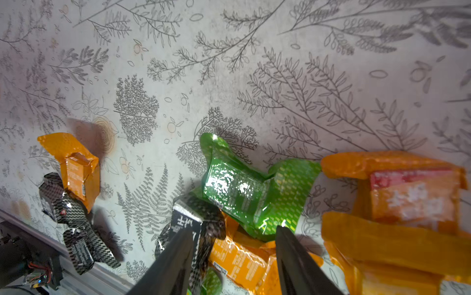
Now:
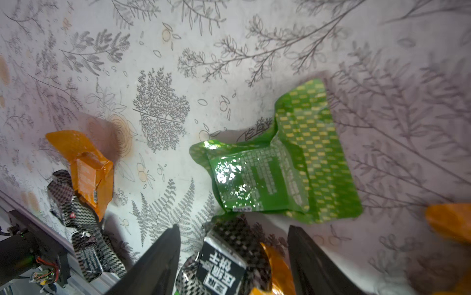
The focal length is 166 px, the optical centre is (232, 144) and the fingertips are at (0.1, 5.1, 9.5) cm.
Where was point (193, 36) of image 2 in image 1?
[157, 49]
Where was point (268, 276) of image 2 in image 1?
[220, 228]
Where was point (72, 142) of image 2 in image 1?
[62, 143]
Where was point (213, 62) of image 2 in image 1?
[173, 67]
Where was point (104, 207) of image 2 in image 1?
[92, 201]
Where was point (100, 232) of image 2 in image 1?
[90, 225]
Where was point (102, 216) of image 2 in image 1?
[90, 209]
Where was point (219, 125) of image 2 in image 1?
[182, 117]
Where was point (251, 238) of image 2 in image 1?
[210, 204]
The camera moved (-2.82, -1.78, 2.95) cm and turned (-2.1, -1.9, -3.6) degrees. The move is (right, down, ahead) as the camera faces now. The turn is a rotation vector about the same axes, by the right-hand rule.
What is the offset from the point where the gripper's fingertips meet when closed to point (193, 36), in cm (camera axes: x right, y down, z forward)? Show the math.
Match in image 1: (157, 49)
Lens distortion: small
Corrected for the turn = (157, 49) rotated by (2.1, 1.9, 3.6) degrees = (168, 38)
Disparity in x = 168 − 193 = -25 px
Pixels from centre = 168 − 232 = -64 px
Depth = (focal length × move right − pixels from centre × move ahead) / disparity = (166 × (-2.82) − (-64) × 2.95) / (-25) = (-468.12 − (-188.8)) / (-25) = -279.32 / (-25) = 11.2 cm
Right of the camera ≈ -2.6 cm
Down from the camera ≈ -6.8 cm
From the fingertips = (right, down, depth) − fingertips = (-2.6, -6.8, 11.2) − (0.1, 5.1, 9.5) = (-2.7, -11.9, 1.7) cm
Between the fingers? no
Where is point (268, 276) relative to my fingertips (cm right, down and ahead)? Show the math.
Match in image 1: (220, 228)
Lens distortion: small
Corrected for the turn = (220, 228) rotated by (2.1, 1.9, 3.6) degrees = (221, 220)
Disparity in y = 220 − 276 = -56 px
Pixels from centre = 220 − 144 = 76 px
Depth = (focal length × move down − pixels from centre × move ahead) / disparity = (166 × (-1.78) − 76 × 2.95) / (-56) = (-295.48 − 224.2) / (-56) = -519.68 / (-56) = 9.3 cm
Right of the camera ≈ 2.1 cm
Down from the camera ≈ 6.9 cm
From the fingertips = (right, down, depth) − fingertips = (2.1, 6.9, 9.3) − (0.1, 5.1, 9.5) = (2.0, 1.8, -0.2) cm
Between the fingers? maybe
